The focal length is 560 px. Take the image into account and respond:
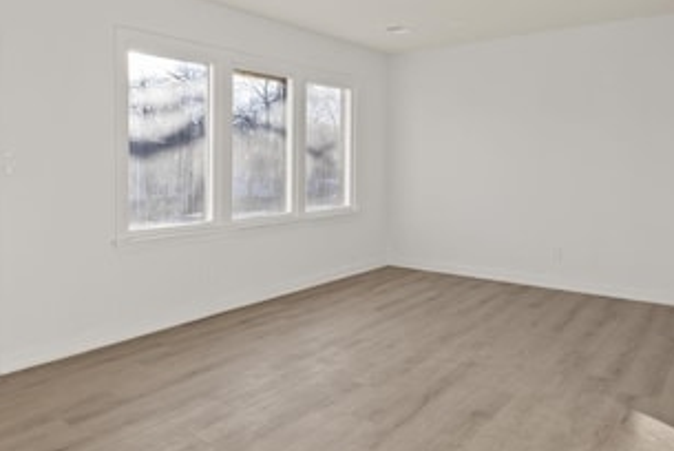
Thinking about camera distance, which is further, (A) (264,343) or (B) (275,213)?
(B) (275,213)

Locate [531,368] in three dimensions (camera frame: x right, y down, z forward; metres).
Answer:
(1.19, 0.86, 3.70)

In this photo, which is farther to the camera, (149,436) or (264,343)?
(264,343)

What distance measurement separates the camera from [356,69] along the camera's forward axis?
6.24 m

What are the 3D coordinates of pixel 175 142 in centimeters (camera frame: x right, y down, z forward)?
(-131, -68, 439)

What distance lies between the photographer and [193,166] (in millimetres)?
4562

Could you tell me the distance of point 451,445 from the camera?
270cm

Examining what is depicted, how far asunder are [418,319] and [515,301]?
116 centimetres

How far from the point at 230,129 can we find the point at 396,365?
2410 millimetres

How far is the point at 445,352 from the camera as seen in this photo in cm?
395

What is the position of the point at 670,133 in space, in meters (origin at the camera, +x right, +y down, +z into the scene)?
(2.97, -0.86, 5.21)

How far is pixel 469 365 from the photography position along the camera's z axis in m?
3.71

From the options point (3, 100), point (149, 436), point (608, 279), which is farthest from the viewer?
point (608, 279)

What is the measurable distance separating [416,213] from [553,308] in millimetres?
2089

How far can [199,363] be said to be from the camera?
11.8 feet

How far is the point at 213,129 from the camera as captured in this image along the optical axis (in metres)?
4.66

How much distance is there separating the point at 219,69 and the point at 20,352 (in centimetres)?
259

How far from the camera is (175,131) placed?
4.37m

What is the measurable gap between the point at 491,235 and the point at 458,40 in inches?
84.3

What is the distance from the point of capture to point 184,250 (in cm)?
446

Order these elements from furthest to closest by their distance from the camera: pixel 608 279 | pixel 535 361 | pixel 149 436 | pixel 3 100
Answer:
1. pixel 608 279
2. pixel 535 361
3. pixel 3 100
4. pixel 149 436

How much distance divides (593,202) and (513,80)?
1.46 meters
